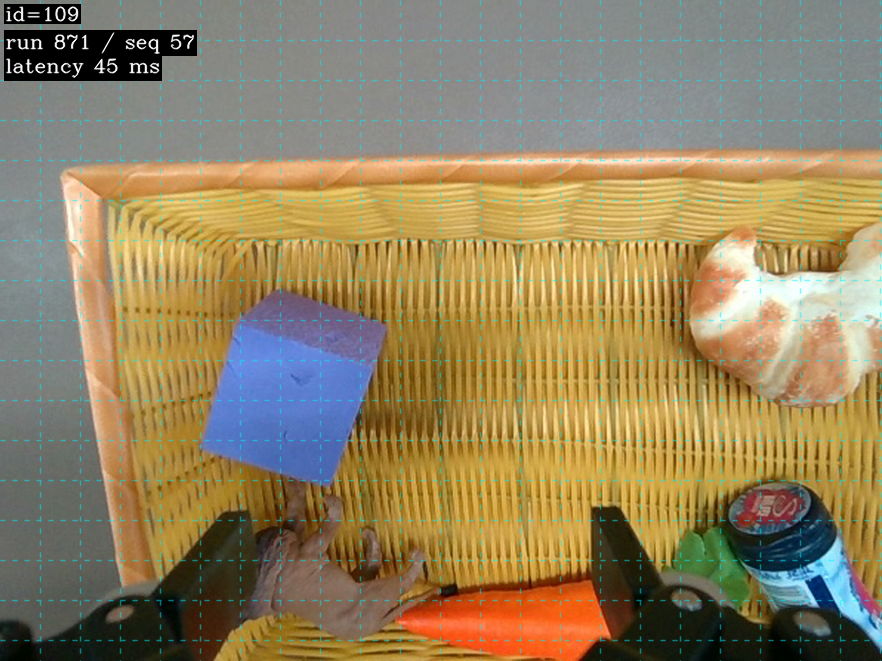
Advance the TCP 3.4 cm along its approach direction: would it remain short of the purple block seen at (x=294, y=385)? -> Yep.
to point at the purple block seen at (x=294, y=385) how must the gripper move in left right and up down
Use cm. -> The end effector points straight at the purple block seen at (x=294, y=385) after shifting 5.9 cm left and 1.9 cm up.
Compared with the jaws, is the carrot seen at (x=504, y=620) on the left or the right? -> To reach the carrot seen at (x=504, y=620), the hand has to go right.
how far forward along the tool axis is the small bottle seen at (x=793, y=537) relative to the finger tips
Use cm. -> Ignoring sideways offset, the small bottle seen at (x=793, y=537) is ahead of the fingertips along the tool axis by 9.8 cm.
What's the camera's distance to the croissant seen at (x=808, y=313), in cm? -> The picture puts the croissant seen at (x=808, y=313) at a depth of 25.2 cm.
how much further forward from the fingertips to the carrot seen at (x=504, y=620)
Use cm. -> In the gripper's forward direction, the gap from the tips to the carrot seen at (x=504, y=620) measures 12.5 cm.
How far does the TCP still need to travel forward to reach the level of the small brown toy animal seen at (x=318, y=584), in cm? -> Measured along the approach axis, the fingertips are short of the small brown toy animal seen at (x=318, y=584) by 10.4 cm.
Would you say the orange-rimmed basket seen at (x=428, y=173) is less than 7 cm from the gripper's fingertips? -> Nope.
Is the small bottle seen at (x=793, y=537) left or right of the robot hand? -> With the gripper as reference, the small bottle seen at (x=793, y=537) sits to the right.
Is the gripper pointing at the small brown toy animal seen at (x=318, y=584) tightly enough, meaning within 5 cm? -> Nope.
